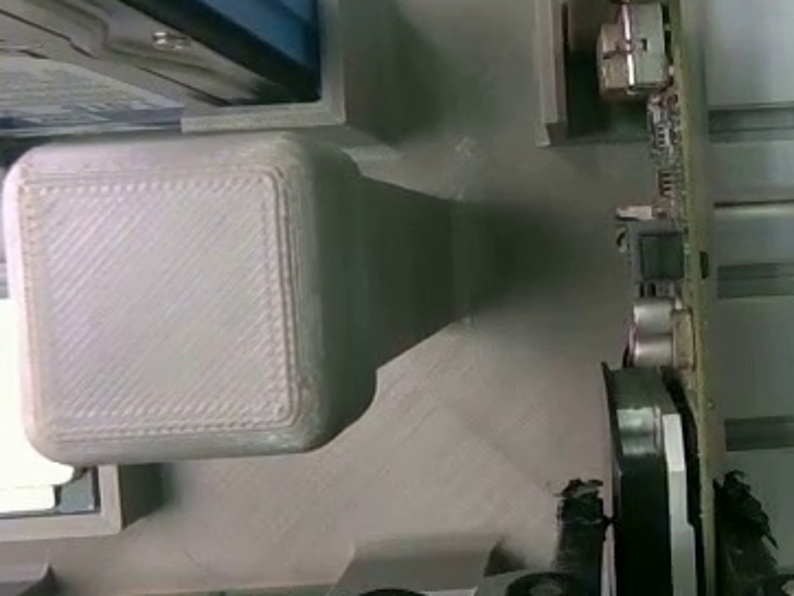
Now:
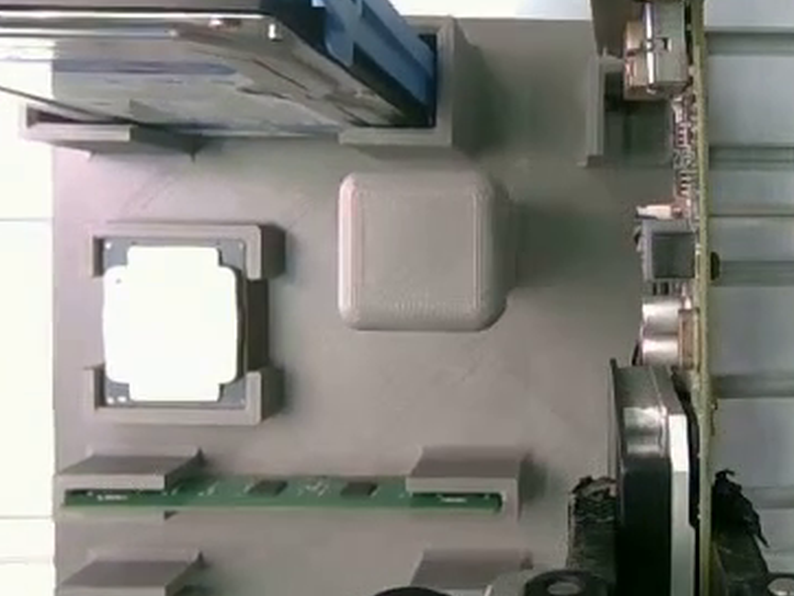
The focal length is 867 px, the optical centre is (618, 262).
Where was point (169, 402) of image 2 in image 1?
out of view
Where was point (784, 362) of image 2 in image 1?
out of view
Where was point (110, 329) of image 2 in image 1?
out of view
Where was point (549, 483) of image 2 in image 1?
hidden
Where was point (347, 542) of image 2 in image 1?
out of view
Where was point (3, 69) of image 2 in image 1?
out of view
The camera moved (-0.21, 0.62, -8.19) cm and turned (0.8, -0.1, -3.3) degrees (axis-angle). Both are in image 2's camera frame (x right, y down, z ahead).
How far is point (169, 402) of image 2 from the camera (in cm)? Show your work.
Same point in image 1: out of view, so can't triangulate
Depth ≈ 27.9 cm
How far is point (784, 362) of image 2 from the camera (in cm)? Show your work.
Same point in image 1: out of view, so can't triangulate
Depth ≈ 30.5 cm
